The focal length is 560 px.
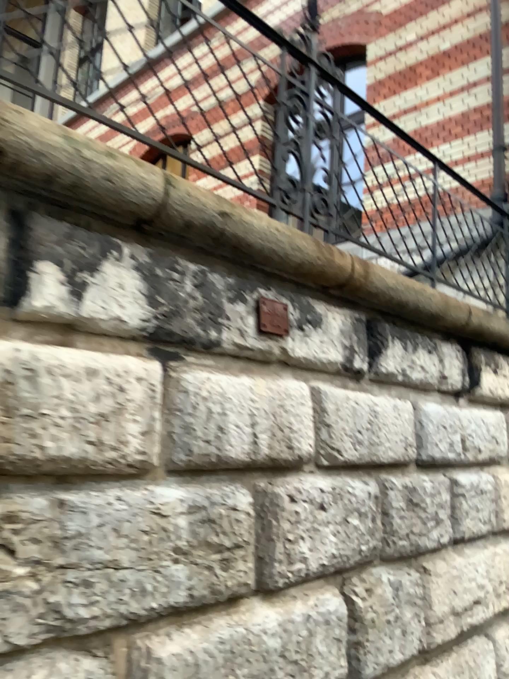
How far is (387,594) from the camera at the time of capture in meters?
2.65

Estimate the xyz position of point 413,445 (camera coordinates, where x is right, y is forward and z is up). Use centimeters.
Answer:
(90, 314, -64)

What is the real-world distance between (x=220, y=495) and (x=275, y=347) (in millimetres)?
690

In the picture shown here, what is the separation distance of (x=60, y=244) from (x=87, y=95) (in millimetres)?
605

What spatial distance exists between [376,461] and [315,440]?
0.54 meters

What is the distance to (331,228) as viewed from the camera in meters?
3.01

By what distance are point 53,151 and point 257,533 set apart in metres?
1.54

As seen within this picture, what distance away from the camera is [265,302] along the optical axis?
2.41 meters

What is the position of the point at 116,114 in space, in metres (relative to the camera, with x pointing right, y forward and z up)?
(-0.50, 2.07, 0.80)

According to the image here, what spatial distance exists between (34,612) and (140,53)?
193 cm

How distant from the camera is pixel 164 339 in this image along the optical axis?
2.02 m

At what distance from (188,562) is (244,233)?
47.8 inches

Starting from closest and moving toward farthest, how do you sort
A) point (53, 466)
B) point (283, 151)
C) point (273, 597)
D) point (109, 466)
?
point (53, 466)
point (109, 466)
point (273, 597)
point (283, 151)

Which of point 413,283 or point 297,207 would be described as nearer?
point 297,207

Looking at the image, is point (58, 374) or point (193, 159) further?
point (193, 159)

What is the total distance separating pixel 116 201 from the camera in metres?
1.85

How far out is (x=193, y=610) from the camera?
6.28ft

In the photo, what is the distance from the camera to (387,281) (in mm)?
2988

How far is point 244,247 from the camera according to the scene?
226 centimetres

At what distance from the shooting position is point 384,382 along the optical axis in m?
3.10

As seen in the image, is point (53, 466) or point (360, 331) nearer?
point (53, 466)

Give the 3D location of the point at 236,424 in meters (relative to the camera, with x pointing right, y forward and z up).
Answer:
(-0.07, 2.14, -0.35)

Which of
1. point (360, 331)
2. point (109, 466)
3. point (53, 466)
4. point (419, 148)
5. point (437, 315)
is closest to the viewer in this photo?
point (53, 466)
